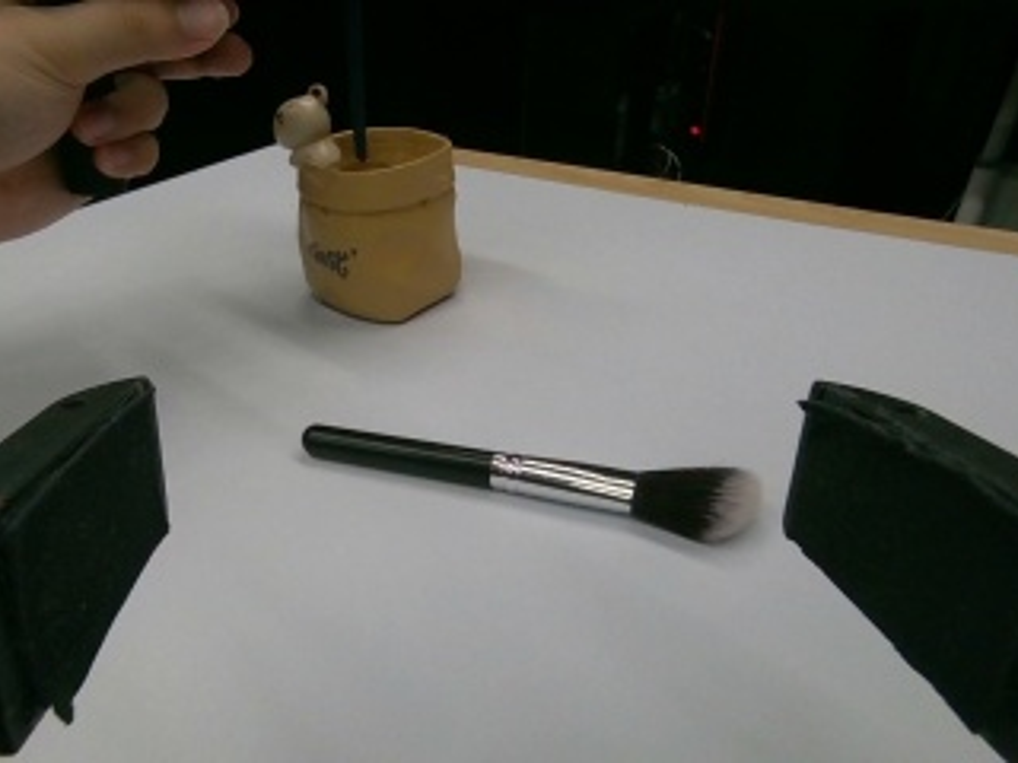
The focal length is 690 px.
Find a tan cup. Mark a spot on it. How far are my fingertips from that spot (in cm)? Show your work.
Where the fingertips would meet: at (467, 421), depth ~ 11.2 cm
Tan cup: at (376, 201), depth ~ 30.6 cm
Forward = object depth - fingertip depth = 30.6 - 11.2 = 19.4 cm
Right of the fingertips ~ -2.4 cm
Down from the fingertips ~ -8.6 cm
Straight-line distance = sqrt(forward**2 + right**2 + down**2) = sqrt(19.4**2 + (-2.4)**2 + (-8.6)**2) = 21.4 cm
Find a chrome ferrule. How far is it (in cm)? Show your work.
Pixel: (574, 484)
Edges: (492, 469), (630, 494)
Span in pixels = sqrt((630 - 492)**2 + (494 - 469)**2) = 140 px
Real span ~ 4.3 cm
Depth = focal length * real span / span in pixels = 690 * 4.3 / 140 = 21.2 cm
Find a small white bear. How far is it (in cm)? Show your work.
Pixel: (303, 128)
Edges: (297, 96), (311, 165)
Span in pixels = sqrt((311 - 297)**2 + (165 - 96)**2) = 70 px
Real span ~ 3.1 cm
Depth = focal length * real span / span in pixels = 690 * 3.1 / 70 = 30.6 cm
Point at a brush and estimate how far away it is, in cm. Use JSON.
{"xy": [698, 500], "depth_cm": 19.8}
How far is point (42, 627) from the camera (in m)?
0.064
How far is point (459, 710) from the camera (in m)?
0.169
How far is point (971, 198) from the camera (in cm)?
134.8
